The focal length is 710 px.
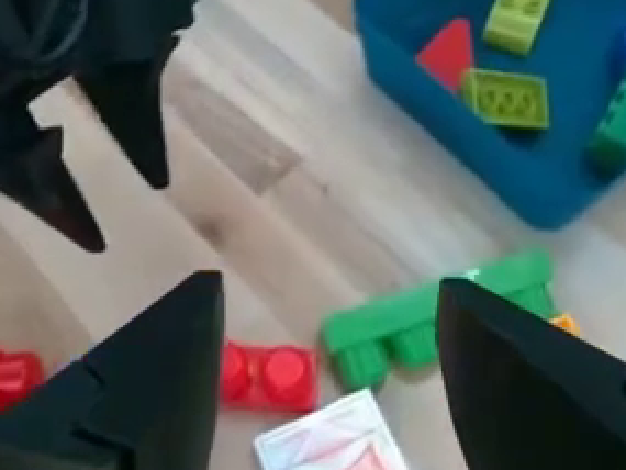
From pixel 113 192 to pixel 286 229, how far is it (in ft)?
0.381

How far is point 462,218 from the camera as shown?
1.439ft

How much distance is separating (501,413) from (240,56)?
1.433 feet

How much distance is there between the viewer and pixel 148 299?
1.394 feet

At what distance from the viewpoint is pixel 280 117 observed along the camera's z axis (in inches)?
18.53

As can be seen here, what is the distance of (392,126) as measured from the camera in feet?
1.526

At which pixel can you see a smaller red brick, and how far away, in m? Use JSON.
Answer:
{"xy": [269, 374], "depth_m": 0.366}

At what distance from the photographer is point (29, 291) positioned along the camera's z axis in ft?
1.407

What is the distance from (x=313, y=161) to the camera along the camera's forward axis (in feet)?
1.500

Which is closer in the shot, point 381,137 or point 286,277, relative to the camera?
point 286,277

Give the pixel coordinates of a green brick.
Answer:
(422, 326)

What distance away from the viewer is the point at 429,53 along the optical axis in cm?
44.5

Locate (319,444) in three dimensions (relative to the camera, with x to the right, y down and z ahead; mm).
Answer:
(2, 106, 372)

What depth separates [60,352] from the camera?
16.29 inches

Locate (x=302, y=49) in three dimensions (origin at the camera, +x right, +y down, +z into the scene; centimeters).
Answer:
(-0.8, -13.0, 49.2)

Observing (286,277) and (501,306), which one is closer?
(501,306)

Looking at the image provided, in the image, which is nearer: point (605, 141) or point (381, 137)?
point (605, 141)

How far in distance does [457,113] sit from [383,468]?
0.194m

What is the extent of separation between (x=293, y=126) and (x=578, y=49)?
197 millimetres
